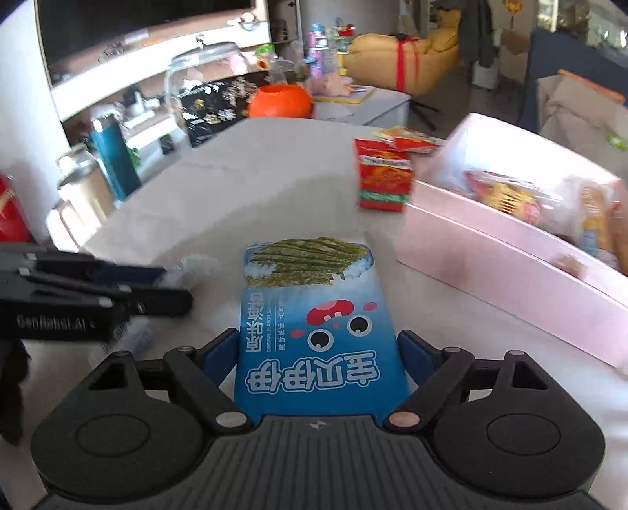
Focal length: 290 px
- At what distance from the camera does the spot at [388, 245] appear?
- 217 mm.
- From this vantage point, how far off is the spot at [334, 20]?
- 2600 mm.
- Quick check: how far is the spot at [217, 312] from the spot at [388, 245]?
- 132 mm.
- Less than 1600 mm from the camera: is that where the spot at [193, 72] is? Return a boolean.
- True
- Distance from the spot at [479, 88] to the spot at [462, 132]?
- 3715 mm.
